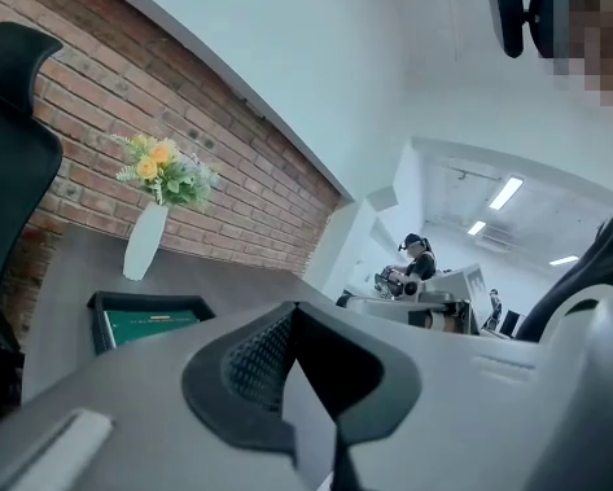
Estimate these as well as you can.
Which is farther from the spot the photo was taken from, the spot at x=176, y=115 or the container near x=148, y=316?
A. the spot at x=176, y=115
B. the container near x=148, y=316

A

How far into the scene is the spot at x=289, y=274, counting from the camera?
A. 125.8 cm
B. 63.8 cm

A

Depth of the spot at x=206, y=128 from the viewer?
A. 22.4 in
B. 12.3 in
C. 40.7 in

A

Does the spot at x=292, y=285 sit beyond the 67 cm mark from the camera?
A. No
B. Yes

B

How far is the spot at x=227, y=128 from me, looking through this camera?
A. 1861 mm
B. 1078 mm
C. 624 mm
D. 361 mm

C

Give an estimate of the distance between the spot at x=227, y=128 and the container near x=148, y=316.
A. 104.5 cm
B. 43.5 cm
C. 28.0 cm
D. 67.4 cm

D

